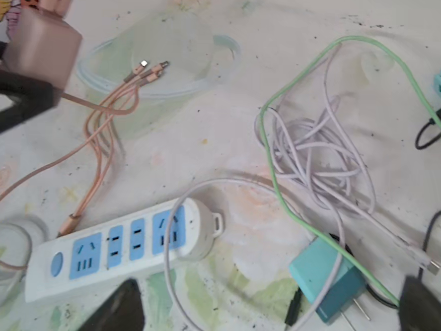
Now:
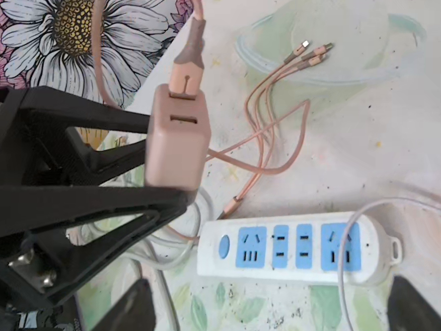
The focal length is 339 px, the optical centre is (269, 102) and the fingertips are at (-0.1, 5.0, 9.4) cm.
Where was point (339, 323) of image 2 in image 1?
[172, 302]
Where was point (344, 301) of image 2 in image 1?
[171, 279]
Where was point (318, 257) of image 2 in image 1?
[150, 245]
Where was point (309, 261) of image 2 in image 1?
[141, 251]
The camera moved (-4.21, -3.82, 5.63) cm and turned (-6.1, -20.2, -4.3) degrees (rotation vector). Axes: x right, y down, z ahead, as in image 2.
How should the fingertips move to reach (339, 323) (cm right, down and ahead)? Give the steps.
Same point in image 1: (172, 302)
Lens distortion: small
Corrected for the turn = (172, 302) rotated by (6.1, 20.2, 4.3) degrees = (284, 246)
Disparity in y = 246 − 323 = -77 px
Pixels from centre = 246 − 102 = 144 px
Depth = (focal length × move down − pixels from centre × move ahead) ÷ disparity = (339 × (-3.82) − 144 × 5.63) ÷ (-77) = (-1294.98 − 810.72) ÷ (-77) = -2105.7 ÷ (-77) = 27.3 cm
Right of the camera ≈ 5.6 cm
Down from the camera ≈ 16.6 cm
From the fingertips = (right, down, depth) − fingertips = (5.6, 16.6, 27.3) − (-0.1, 5.0, 9.4) = (5.7, 11.6, 17.9) cm
Would closing now pinch that exact spot? no
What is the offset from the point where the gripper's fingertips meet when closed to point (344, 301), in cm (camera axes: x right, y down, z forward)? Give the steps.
Same point in image 1: (171, 279)
Lens distortion: small
Corrected for the turn = (171, 279) rotated by (6.1, 20.2, 4.3) degrees = (284, 226)
Disparity in y = 226 − 301 = -75 px
Pixels from centre = 226 − 102 = 124 px
Depth = (focal length × move down − pixels from centre × move ahead) ÷ disparity = (339 × (-3.82) − 124 × 5.63) ÷ (-75) = (-1294.98 − 698.12) ÷ (-75) = -1993.1 ÷ (-75) = 26.6 cm
Right of the camera ≈ 5.9 cm
Down from the camera ≈ 14.6 cm
From the fingertips = (right, down, depth) − fingertips = (5.9, 14.6, 26.6) − (-0.1, 5.0, 9.4) = (6.0, 9.6, 17.2) cm
Would closing now pinch that exact spot? no
